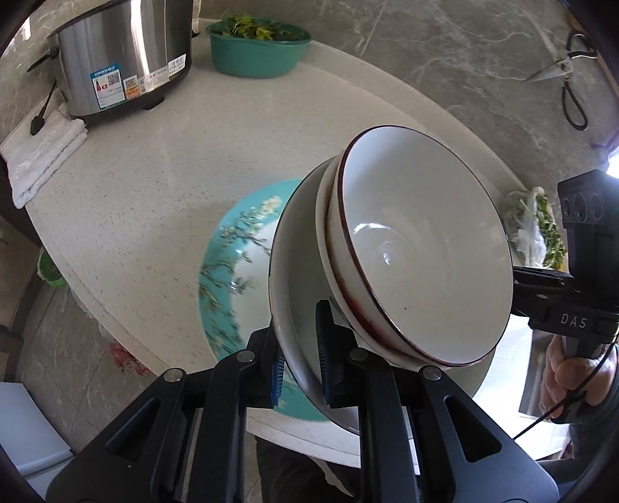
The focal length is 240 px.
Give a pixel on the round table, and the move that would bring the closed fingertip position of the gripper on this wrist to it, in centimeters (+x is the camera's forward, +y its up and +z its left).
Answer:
(155, 174), offset (13.3, 13.4, 19.9)

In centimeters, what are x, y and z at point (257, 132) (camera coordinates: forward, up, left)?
(33.4, 18.0, 7.1)

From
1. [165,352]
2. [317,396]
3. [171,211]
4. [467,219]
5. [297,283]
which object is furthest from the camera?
[171,211]

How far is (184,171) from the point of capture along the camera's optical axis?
0.906 ft

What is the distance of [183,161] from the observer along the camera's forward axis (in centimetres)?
28.2

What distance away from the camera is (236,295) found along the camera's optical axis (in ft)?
0.70

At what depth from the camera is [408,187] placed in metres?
0.14

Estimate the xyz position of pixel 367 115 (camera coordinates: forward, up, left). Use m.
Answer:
(0.434, 0.280, -0.135)

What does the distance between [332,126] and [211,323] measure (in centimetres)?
36.9

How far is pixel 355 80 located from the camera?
0.48 m

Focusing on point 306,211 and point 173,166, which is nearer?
point 306,211

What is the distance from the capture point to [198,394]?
0.06 meters

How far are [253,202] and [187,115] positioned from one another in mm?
239

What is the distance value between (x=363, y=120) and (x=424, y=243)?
0.38m

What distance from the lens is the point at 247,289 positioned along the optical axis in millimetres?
224

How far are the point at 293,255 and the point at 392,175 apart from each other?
0.273ft

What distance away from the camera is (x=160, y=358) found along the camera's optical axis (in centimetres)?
18.8

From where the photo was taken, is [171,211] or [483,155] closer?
[171,211]
